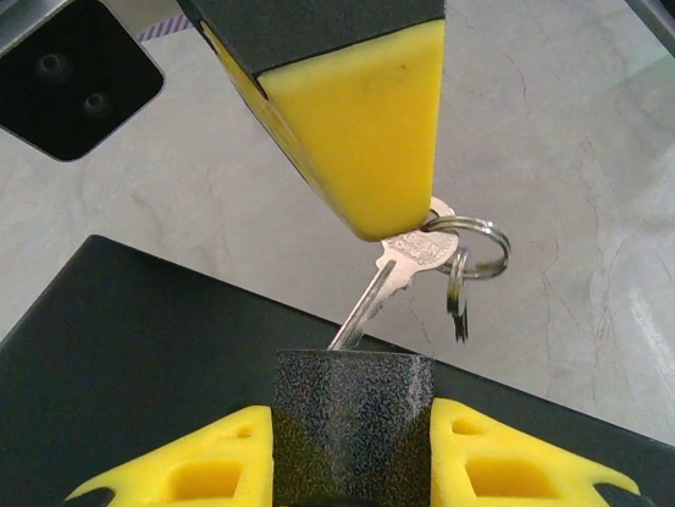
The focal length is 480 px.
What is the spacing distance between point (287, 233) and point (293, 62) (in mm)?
279

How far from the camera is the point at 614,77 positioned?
1.218 ft

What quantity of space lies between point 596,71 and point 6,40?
0.403 m

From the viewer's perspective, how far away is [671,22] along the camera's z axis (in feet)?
1.273

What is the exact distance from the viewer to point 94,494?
62 mm

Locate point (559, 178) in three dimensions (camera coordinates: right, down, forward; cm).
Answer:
(15.7, -5.3, 33.3)

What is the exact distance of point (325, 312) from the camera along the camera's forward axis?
319 mm

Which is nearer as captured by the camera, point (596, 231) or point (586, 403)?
point (586, 403)

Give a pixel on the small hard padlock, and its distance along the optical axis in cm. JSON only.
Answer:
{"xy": [352, 447], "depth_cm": 8.5}

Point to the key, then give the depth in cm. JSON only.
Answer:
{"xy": [394, 279], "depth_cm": 9.9}

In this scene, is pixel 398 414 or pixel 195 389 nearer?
pixel 398 414

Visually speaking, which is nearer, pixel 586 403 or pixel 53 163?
pixel 586 403

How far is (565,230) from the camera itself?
0.312m

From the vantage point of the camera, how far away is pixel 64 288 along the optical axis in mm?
143

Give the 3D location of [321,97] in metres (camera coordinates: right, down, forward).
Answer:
(-0.003, -0.027, 0.084)

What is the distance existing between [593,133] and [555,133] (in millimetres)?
26

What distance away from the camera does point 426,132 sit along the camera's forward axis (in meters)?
0.088

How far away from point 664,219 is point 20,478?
0.349 m

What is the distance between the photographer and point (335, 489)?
8.3cm
